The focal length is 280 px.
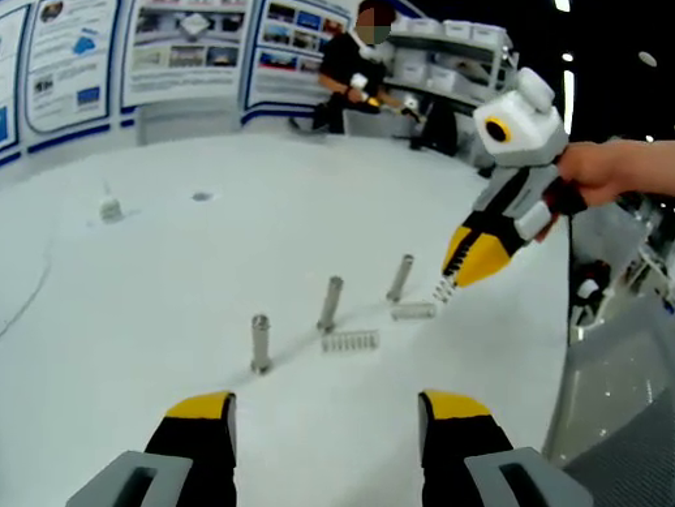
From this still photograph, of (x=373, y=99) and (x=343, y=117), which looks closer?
(x=373, y=99)

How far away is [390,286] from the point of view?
1.091 feet

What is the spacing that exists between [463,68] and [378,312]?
13.006 feet

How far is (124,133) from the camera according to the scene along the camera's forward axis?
54.46 inches

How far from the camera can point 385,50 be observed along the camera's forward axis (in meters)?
2.593

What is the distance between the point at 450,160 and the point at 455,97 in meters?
0.907

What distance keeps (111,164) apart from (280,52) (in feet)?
6.403

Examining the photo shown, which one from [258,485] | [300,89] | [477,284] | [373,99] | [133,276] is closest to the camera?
[258,485]

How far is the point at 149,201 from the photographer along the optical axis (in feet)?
1.312

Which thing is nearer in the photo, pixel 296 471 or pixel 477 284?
pixel 296 471

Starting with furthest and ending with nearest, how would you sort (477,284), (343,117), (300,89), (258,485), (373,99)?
(300,89) → (343,117) → (373,99) → (477,284) → (258,485)

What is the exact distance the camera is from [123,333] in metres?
0.189

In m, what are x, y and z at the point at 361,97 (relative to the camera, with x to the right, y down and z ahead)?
(0.133, -0.809, 1.265)

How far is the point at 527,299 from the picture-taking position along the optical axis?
1.222 ft

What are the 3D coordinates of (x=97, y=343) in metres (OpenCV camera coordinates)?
(-0.216, 0.079, 0.169)

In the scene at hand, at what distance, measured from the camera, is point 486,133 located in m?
0.204

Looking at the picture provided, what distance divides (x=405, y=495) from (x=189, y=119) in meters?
1.137

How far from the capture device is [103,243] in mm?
282

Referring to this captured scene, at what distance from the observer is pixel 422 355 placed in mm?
247

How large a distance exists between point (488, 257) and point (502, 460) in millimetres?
163

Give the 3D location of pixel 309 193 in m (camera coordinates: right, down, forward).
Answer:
(-0.055, -0.119, 0.536)

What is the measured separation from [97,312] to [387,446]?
0.962 feet

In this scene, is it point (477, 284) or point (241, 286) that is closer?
point (241, 286)
